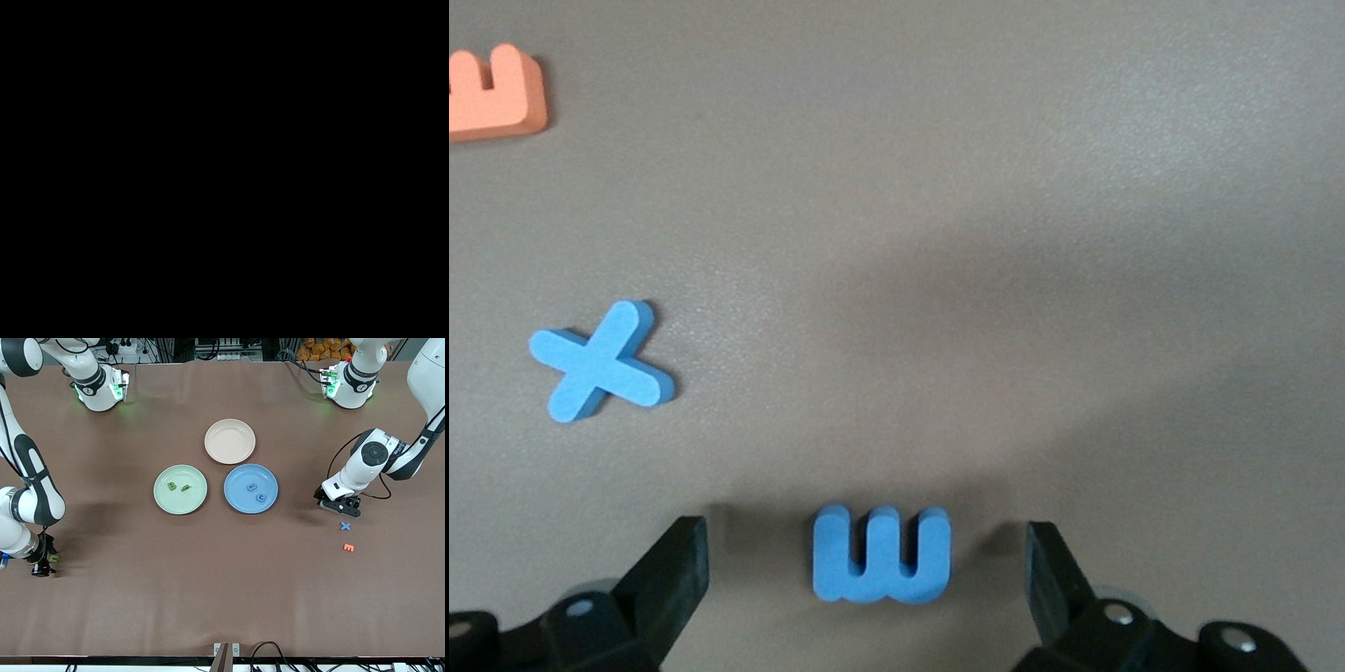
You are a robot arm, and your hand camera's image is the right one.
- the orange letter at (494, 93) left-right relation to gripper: left
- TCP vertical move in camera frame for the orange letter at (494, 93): up
